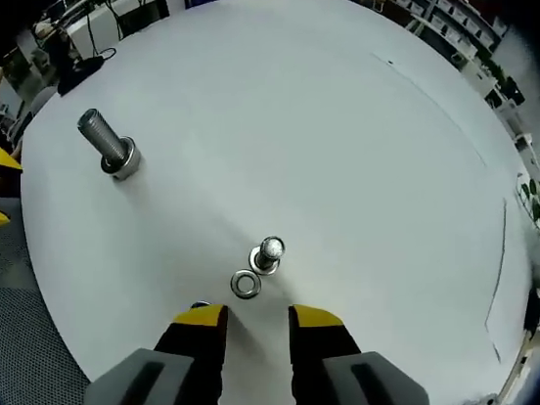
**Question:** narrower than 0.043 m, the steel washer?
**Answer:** yes

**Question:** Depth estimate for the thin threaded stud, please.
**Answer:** 0.078 m

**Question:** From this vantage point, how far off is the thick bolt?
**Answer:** 0.124 m

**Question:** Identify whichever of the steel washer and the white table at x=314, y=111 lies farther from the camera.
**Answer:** the white table

